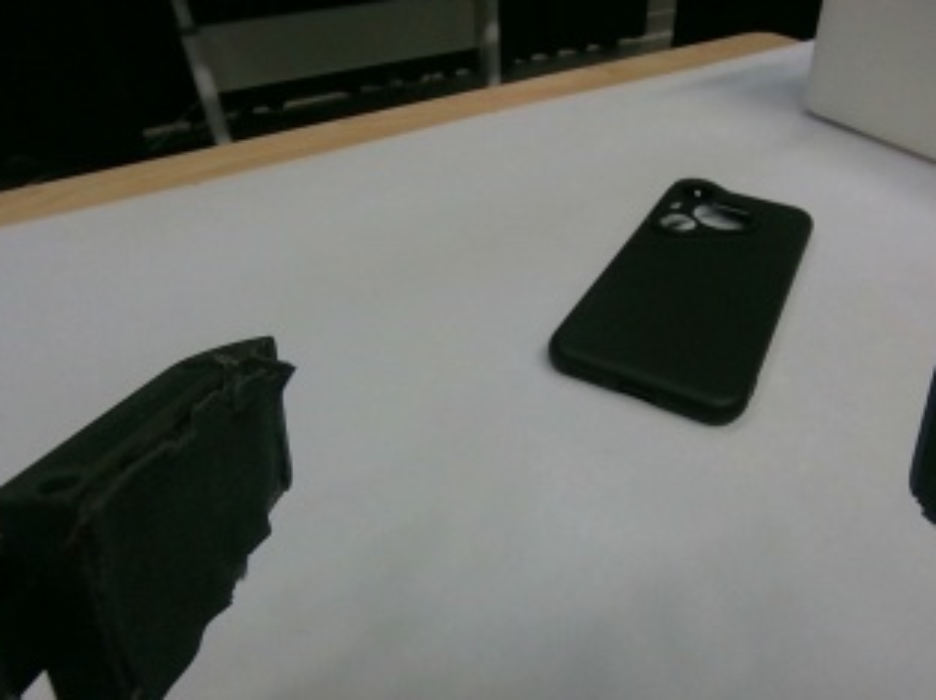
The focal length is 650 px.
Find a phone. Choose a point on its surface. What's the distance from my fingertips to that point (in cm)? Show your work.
Where the fingertips would meet: pixel (594, 386), depth ≈ 11.4 cm
Phone: pixel (663, 335), depth ≈ 25.3 cm
Ahead = object depth - fingertip depth = 25.3 - 11.4 = 13.9 cm
Right of the fingertips ≈ 3.9 cm
Down from the fingertips ≈ -1.1 cm
Distance = √(ahead² + right² + down²) = √(13.9² + 3.9² + (-1.1)²) = 14.5 cm
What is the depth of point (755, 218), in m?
0.32
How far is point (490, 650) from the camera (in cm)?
16.8
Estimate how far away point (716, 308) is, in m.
0.27
